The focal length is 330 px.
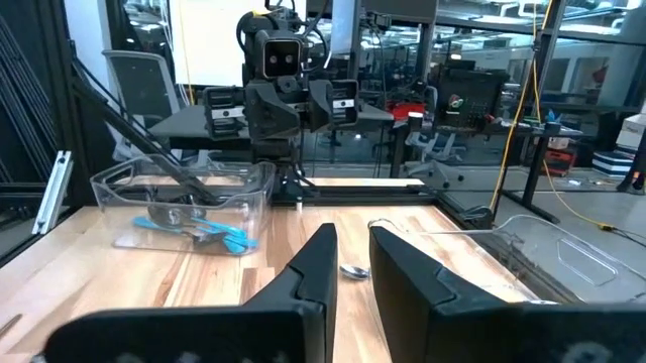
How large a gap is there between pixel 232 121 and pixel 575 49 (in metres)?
4.844

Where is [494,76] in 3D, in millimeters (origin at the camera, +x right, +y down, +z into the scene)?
(1130, -719, 2224)

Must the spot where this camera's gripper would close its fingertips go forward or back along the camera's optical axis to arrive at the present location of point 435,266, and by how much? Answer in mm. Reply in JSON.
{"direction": "back", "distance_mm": 34}

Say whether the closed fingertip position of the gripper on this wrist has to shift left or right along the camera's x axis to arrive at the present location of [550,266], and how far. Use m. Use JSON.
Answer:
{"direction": "right", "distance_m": 0.287}

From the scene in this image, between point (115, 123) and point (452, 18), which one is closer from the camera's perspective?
point (115, 123)

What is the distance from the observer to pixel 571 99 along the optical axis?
157.40 inches

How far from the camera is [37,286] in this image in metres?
0.400

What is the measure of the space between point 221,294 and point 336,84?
304mm

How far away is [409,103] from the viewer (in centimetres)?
262.4

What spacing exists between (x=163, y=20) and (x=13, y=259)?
315.5 centimetres

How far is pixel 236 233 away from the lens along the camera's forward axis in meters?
0.508

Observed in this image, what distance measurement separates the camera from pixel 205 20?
2720 millimetres

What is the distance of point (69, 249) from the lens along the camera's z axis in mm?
477

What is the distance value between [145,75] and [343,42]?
1325mm

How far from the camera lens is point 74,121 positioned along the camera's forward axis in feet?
1.851

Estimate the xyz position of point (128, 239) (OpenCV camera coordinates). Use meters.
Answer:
(-0.311, 0.091, 0.499)

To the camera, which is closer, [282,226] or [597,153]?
[282,226]

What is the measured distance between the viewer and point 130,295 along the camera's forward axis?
397 mm

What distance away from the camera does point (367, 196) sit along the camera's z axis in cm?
73.9

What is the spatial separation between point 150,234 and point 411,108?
236.7cm

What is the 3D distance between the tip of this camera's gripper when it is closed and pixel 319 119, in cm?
26.2

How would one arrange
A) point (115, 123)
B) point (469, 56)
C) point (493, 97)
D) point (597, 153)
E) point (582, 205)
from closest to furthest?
point (115, 123)
point (493, 97)
point (582, 205)
point (469, 56)
point (597, 153)

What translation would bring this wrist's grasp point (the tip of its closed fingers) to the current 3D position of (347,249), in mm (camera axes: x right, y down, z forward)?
(19, 95, 428)

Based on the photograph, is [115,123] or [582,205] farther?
[582,205]

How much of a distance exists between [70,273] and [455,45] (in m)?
3.871

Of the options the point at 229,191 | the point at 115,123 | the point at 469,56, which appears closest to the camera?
the point at 115,123

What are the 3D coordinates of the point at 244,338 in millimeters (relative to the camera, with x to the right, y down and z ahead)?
(-9, 17, 34)
